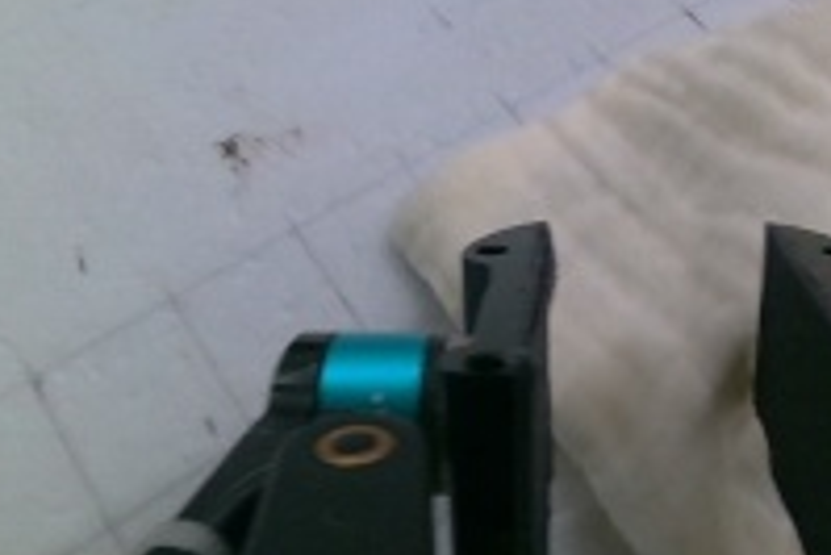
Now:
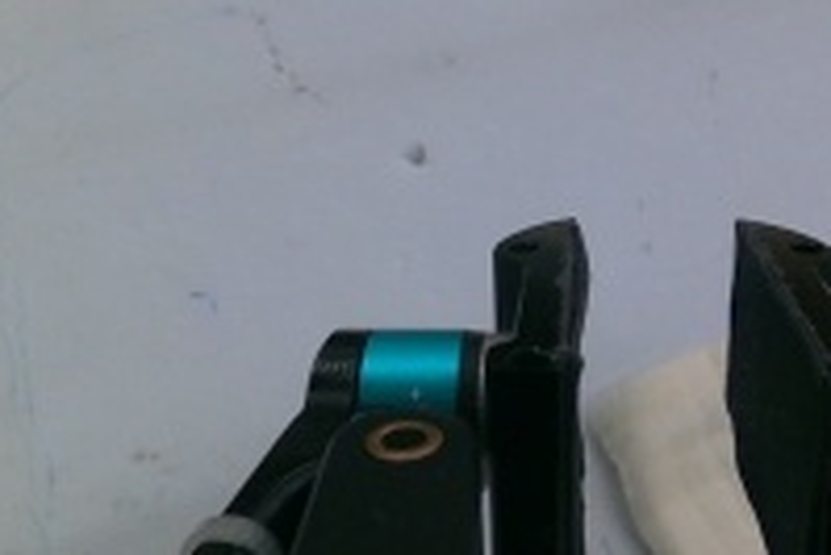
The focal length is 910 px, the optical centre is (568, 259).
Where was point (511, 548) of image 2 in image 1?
on the gripper
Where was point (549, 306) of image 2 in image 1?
on the gripper
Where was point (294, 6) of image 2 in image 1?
out of view
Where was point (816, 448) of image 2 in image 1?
on the gripper
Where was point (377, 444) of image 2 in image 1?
on the gripper
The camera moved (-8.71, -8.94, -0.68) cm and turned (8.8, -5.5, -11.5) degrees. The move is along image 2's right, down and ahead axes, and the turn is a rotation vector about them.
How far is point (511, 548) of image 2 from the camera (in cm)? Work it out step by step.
Match in image 1: it moves with the camera, so can't triangulate
Depth: about 8.0 cm
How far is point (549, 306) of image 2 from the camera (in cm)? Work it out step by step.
Match in image 1: it moves with the camera, so can't triangulate
Depth: about 8.5 cm
